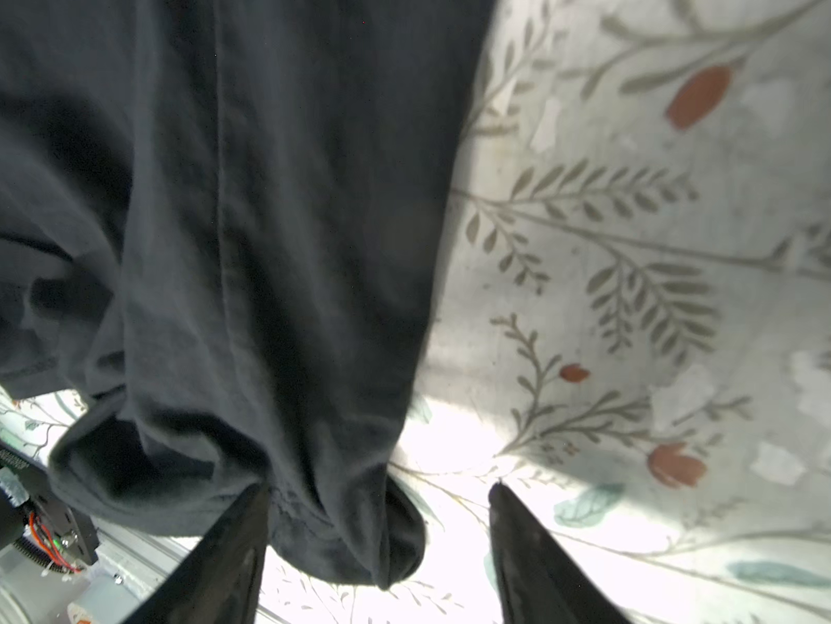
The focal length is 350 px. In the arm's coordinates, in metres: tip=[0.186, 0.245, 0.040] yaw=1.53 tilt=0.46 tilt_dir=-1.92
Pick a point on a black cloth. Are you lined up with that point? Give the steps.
Black cloth: pixel (197, 159)
Where the gripper would land: (413, 433)
Offset right in the picture ≈ -0.049 m
Offset up in the picture ≈ 0.082 m
Picture right, in the arm's axes = (cos(yaw), sin(yaw)) = (cos(1.53), sin(1.53)) = (0.041, 0.999)
Picture up, in the arm's axes = (-sin(yaw), cos(yaw)) = (-0.999, 0.041)
Move = offset right × picture right + offset up × picture up = -0.049 × (0.041, 0.999) + 0.082 × (-0.999, 0.041) = (-0.084, -0.046) m
Goal = tip + move = (0.186, 0.245) + (-0.084, -0.046) = (0.102, 0.199) m
Distance to move = √((-0.084)² + (-0.046)²) = 0.096 m
Lined up (within 0.02 m)? 0.096 ≥ 0.02, so no
